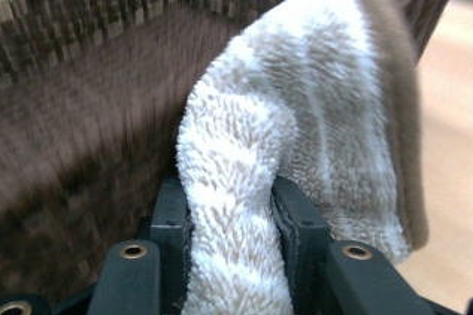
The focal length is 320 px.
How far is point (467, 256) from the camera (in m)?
0.176
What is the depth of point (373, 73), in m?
0.083
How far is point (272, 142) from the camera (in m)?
0.091
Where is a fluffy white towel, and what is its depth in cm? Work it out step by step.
Position in the image: (299, 127)
Endpoints: (181, 179), (420, 179)
Apparent size = 420 - 181 = 239 px
True size ≈ 6.9 cm
Depth = focal length · true size / apparent size = 320 · 6.9 / 239 = 9.2 cm
